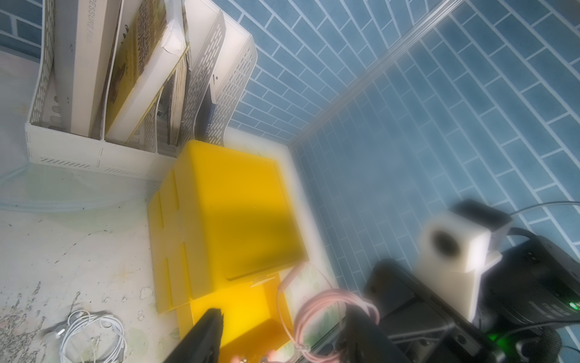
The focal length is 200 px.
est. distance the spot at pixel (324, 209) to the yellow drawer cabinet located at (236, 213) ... 25.5in
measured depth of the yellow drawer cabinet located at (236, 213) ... 11.5in
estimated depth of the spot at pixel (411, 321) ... 6.3in
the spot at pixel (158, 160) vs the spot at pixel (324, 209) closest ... The spot at pixel (158, 160)
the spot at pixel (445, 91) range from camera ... 24.2in
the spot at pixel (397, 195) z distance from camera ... 27.6in
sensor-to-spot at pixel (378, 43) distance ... 26.1in
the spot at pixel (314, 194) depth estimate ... 36.3in
